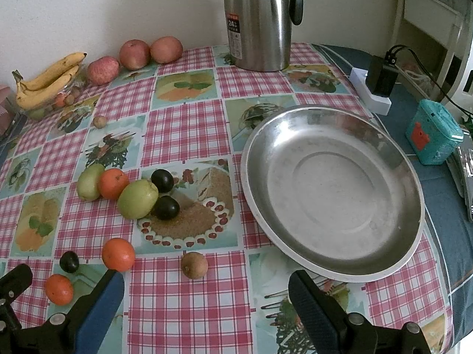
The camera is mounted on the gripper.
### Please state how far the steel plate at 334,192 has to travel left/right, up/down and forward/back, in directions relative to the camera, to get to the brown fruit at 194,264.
16.6 cm to the left; 7.1 cm down; 3.6 cm back

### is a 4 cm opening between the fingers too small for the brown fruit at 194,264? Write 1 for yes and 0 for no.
0

